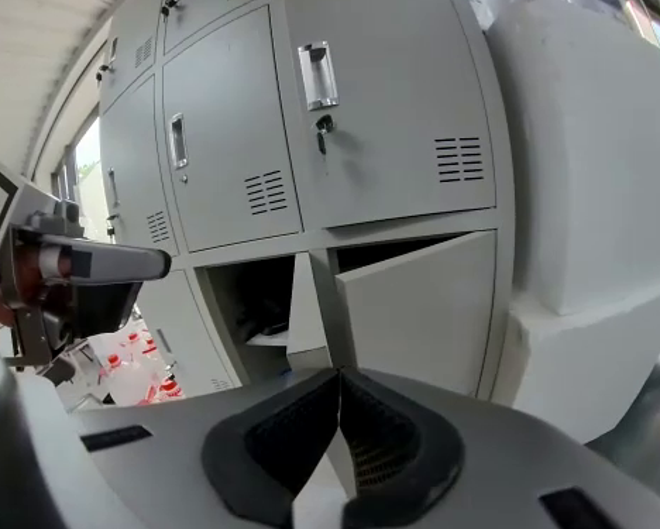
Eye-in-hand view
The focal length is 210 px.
Query: distance from camera to the wide open door at (432, 315)?
A. 15.1 cm
B. 9.7 cm
C. 23.6 cm
Result: C.
Query: How far away does the lockers at (313, 112) sit from the point where this was shot?
A. 25.3 cm
B. 56.1 cm
C. 17.0 cm
D. 37.7 cm
Result: A.
Query: I need to know if the surface at (340, 131) is closer than 54 cm to the camera.
A. Yes
B. No
Result: A.
Query: Please estimate how far the surface at (425, 233) lies from the surface at (474, 391).
A. 34.9 cm
B. 65.6 cm
Result: A.
Query: how far apart the lockers at (313, 112) and the wide open door at (432, 315)
A. 15.3 cm
B. 21.7 cm
C. 10.8 cm
D. 30.6 cm
Result: D.
